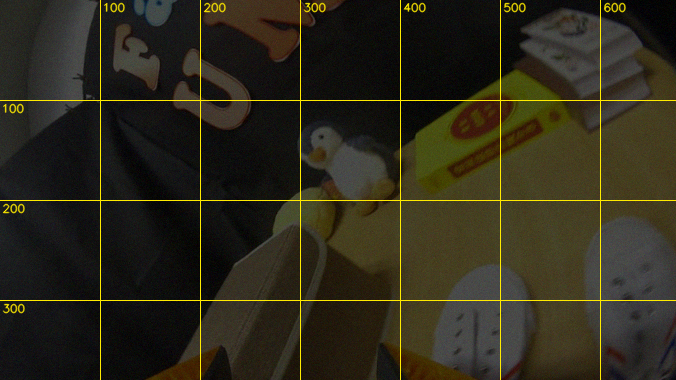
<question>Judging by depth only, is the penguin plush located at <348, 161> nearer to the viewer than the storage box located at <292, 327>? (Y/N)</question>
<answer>N.</answer>
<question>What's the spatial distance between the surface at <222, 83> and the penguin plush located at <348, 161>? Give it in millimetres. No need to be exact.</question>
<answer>554</answer>
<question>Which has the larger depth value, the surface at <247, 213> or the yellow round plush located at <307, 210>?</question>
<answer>surface at <247, 213></answer>
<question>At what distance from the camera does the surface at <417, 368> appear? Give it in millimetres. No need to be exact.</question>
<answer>100</answer>
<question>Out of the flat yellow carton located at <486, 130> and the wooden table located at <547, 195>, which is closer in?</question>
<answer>wooden table</answer>
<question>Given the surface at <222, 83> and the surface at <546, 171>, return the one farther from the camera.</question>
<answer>surface at <222, 83></answer>
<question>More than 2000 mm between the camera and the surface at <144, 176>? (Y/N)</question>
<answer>N.</answer>
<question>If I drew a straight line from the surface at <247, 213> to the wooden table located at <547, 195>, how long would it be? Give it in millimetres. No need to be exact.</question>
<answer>1062</answer>
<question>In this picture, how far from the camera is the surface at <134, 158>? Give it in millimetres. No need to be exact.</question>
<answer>1046</answer>
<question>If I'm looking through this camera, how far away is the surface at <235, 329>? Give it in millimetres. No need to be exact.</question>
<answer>214</answer>
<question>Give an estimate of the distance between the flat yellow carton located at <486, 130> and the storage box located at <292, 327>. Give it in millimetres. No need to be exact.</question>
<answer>386</answer>
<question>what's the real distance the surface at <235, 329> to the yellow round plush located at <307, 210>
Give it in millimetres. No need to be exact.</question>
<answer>398</answer>
